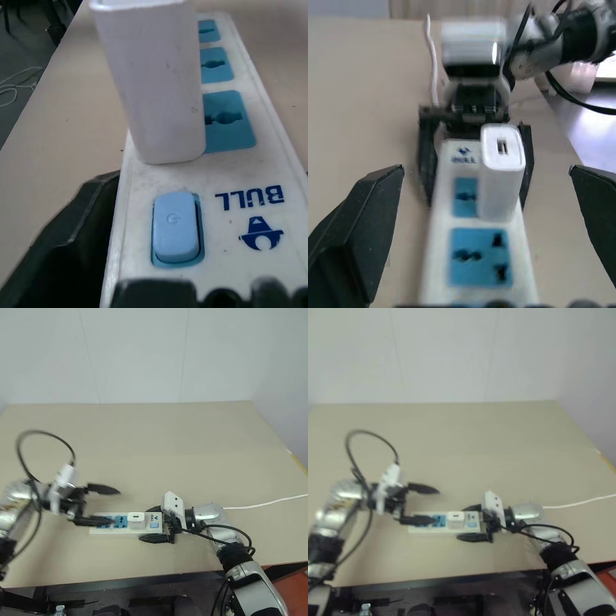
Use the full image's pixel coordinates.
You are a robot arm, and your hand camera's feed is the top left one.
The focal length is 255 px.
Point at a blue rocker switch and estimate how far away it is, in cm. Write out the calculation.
Position in the image: (175, 228)
Edge pixels: (176, 192), (176, 261)
Apparent size = 261 - 192 = 69 px
Real size ≈ 1.8 cm
Depth = focal length × real size / apparent size = 255 × 1.8 / 69 = 6.7 cm
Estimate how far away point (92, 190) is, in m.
0.08
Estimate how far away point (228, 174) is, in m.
0.08
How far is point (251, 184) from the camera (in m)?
0.07
